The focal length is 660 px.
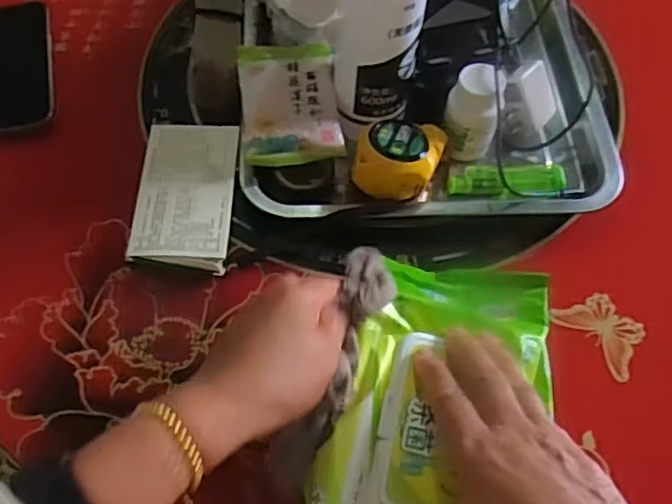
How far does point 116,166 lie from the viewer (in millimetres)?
632

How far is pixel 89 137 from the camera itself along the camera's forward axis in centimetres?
60.9

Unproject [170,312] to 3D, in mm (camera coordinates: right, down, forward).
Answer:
(-117, 43, 458)

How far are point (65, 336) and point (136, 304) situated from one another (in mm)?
52

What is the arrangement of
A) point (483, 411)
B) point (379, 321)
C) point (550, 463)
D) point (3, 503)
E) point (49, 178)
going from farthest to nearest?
point (49, 178) → point (379, 321) → point (483, 411) → point (550, 463) → point (3, 503)

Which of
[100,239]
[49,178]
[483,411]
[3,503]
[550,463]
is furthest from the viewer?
[49,178]

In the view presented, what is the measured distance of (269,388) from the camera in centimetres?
32.1

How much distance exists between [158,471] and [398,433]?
0.494 ft

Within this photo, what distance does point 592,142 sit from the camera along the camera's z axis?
525 mm

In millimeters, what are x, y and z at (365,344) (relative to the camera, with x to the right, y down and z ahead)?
(18, 57, 409)

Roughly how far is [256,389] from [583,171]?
0.34m

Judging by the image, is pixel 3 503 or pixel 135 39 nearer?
pixel 3 503

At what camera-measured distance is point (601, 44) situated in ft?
1.98

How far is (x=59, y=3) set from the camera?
2.022 feet

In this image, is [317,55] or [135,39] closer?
[317,55]

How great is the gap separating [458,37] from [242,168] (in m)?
0.20

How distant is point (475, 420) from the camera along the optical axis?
35.1 centimetres

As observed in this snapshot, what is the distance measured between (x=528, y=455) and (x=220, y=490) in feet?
0.61

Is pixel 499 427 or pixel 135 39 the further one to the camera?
pixel 135 39

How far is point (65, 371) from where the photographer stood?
43.5 centimetres

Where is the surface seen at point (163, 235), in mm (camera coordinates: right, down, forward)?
(-124, -12, 464)

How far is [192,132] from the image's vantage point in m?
0.51
